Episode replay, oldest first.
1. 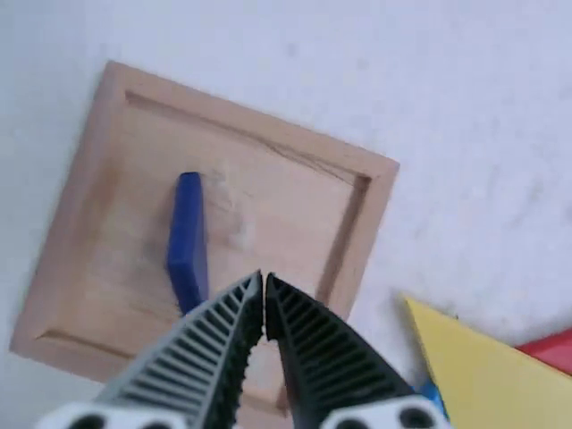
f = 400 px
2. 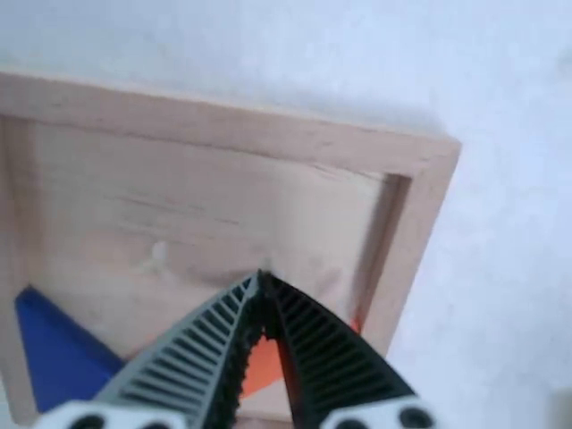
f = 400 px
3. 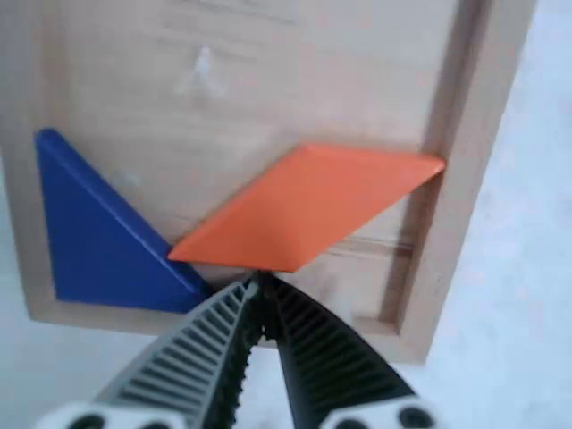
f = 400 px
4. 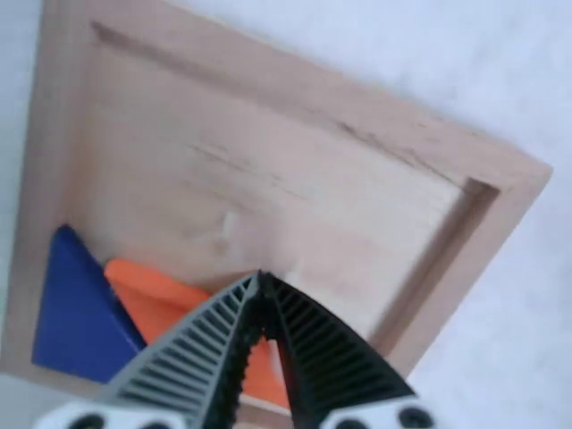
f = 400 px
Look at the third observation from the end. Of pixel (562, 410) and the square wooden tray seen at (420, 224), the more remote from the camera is pixel (562, 410).
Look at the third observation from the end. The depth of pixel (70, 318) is 11.9 centimetres.
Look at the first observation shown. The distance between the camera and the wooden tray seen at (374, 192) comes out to 16.7 centimetres.
